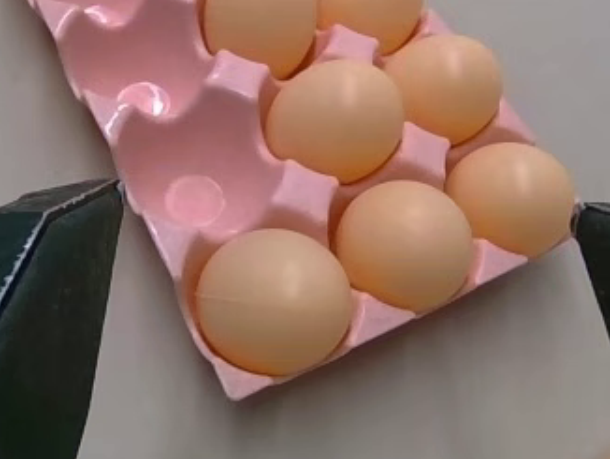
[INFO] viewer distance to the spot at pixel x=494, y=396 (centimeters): 21.5
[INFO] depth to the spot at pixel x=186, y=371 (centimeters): 20.3
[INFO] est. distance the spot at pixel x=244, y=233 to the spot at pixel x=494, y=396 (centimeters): 8.5
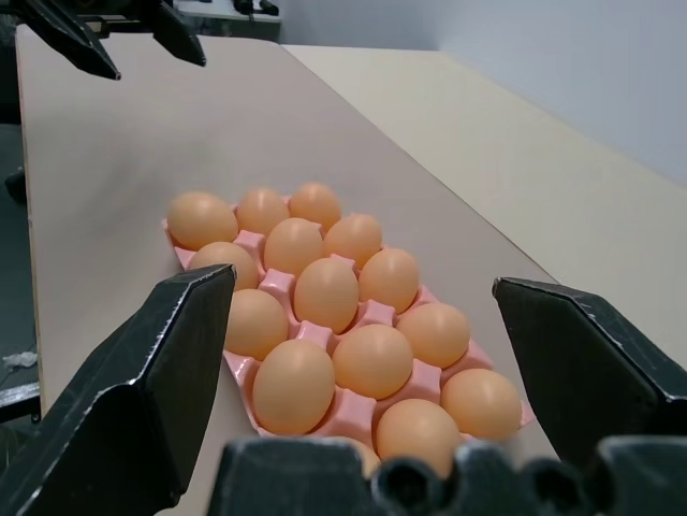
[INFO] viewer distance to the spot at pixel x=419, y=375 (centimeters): 22.2
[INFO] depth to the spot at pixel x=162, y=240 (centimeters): 31.5
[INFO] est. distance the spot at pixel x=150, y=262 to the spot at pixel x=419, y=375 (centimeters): 19.6
